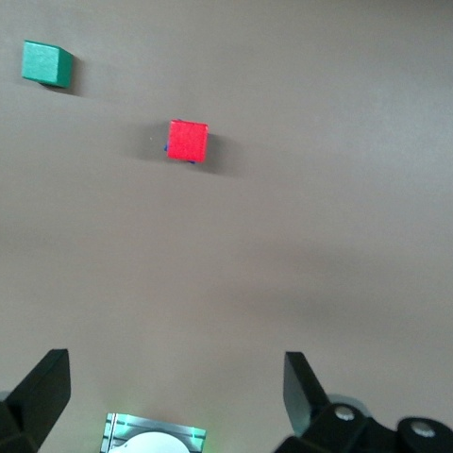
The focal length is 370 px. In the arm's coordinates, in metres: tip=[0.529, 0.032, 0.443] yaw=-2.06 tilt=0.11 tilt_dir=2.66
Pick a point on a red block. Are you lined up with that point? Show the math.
Red block: pixel (187, 143)
Going straight down, the gripper lands at: (195, 204)
Gap right in the picture ≈ -0.009 m
Gap up in the picture ≈ 0.097 m
Picture right, in the arm's axes = (cos(yaw), sin(yaw)) = (cos(-2.06), sin(-2.06)) = (-0.470, -0.883)
Picture up, in the arm's axes = (-sin(yaw), cos(yaw)) = (0.883, -0.470)
Move = gap right × picture right + gap up × picture up = -0.009 × (-0.470, -0.883) + 0.097 × (0.883, -0.470) = (0.090, -0.038) m
Target = tip + move = (0.529, 0.032) + (0.090, -0.038) = (0.619, -0.006) m
Length of the move = √(0.090² + (-0.038)²) = 0.098 m
Lined up (within 0.02 m)? 0.098 ≥ 0.02, so no
